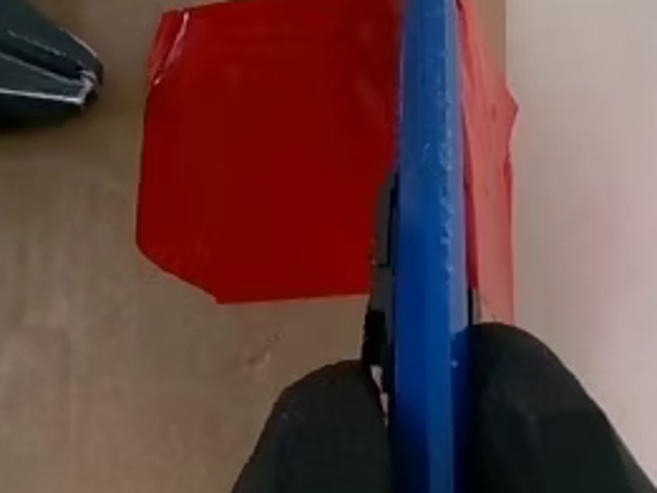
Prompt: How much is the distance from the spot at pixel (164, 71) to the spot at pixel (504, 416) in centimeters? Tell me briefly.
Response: About 8.2 centimeters, straight-line.

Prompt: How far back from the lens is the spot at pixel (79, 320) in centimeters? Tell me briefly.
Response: Somewhere near 13.0 centimeters.

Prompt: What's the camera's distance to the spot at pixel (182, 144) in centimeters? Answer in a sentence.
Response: The spot at pixel (182, 144) sits about 13.3 centimeters away.

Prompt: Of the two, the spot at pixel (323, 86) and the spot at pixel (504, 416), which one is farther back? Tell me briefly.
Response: The spot at pixel (323, 86), I'd say.

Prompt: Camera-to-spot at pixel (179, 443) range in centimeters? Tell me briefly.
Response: About 12.2 centimeters from the camera.

